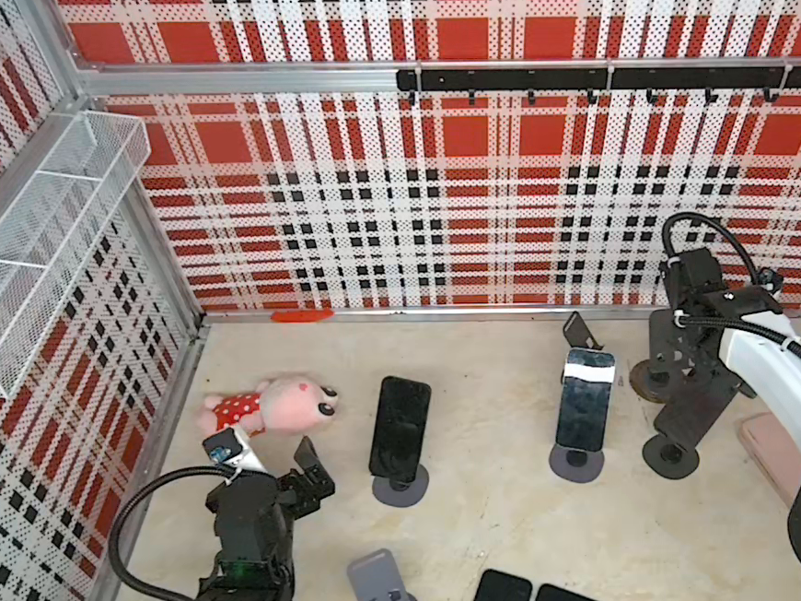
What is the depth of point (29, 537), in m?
0.838
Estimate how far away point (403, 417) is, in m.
0.929
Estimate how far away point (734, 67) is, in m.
0.905
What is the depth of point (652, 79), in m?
0.885
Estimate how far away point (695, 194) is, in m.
1.101
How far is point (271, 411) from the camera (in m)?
1.012
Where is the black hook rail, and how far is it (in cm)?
(649, 79), 88.7 cm
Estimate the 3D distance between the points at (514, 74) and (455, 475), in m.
0.573
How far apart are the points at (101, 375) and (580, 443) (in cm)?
71.6
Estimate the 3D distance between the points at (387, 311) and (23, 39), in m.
0.657
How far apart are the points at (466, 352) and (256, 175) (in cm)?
44.6
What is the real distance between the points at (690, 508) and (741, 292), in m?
0.392
